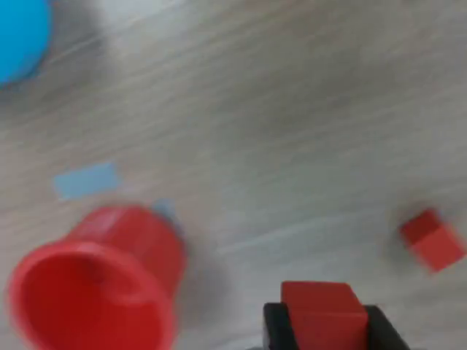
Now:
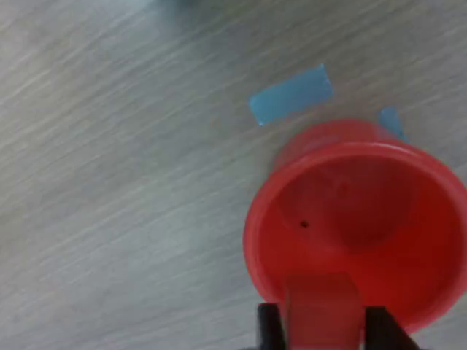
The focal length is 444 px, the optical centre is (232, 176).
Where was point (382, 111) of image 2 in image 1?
[158, 203]
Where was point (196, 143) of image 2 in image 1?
[11, 205]
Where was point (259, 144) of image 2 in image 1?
[63, 214]
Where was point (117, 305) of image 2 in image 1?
out of view
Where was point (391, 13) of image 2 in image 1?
[162, 134]
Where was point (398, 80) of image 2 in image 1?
[168, 182]
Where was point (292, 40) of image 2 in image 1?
[87, 140]
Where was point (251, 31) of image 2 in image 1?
[55, 128]
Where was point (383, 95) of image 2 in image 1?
[158, 191]
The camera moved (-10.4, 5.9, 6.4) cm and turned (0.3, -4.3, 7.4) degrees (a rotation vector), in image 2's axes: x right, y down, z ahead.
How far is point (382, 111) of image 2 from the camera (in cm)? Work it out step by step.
In image 1: (158, 203)
Lens distortion: small
Corrected for the turn = (158, 203) rotated by (-0.3, 4.3, -7.4) degrees = (196, 212)
Shift in x = 196 - 382 = -186 px
Pixels from centre = 196 - 232 = -36 px
Depth = (focal length · move right - pixels from centre · move ahead) / shift = (444 · (-10.4) - (-36) · 6.4) / (-186) = (-4617.6 - (-230.4)) / (-186) = -4387.2 / (-186) = 23.6 cm
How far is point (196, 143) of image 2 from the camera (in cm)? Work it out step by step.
In image 1: (11, 205)
Lens distortion: small
Corrected for the turn = (11, 205) rotated by (-0.3, 4.3, -7.4) degrees = (56, 232)
Shift in x = 56 - 196 = -140 px
Pixels from centre = 56 - 232 = -176 px
Depth = (focal length · move right - pixels from centre · move ahead) / shift = (444 · (-10.4) - (-176) · 6.4) / (-140) = (-4617.6 - (-1126.4)) / (-140) = -3491.2 / (-140) = 24.9 cm
